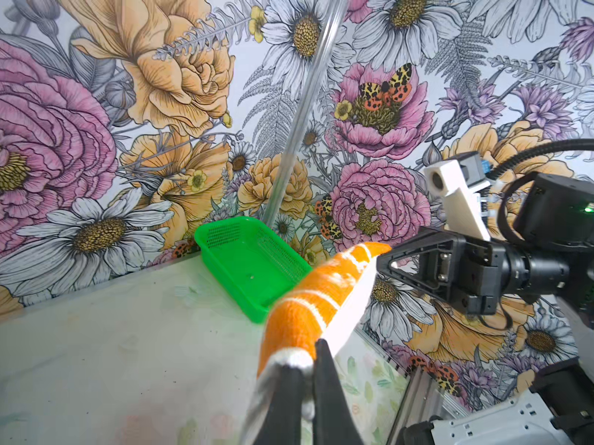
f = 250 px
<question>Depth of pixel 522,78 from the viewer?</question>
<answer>51.9 cm</answer>
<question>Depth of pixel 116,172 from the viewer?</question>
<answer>57.0 cm</answer>
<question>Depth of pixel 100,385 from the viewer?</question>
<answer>50.1 cm</answer>
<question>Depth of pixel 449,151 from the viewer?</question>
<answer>63.4 cm</answer>
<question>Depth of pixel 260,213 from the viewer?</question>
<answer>104.8 cm</answer>
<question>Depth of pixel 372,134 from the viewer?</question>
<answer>74.9 cm</answer>
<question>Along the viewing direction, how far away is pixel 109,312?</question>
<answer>61.3 cm</answer>
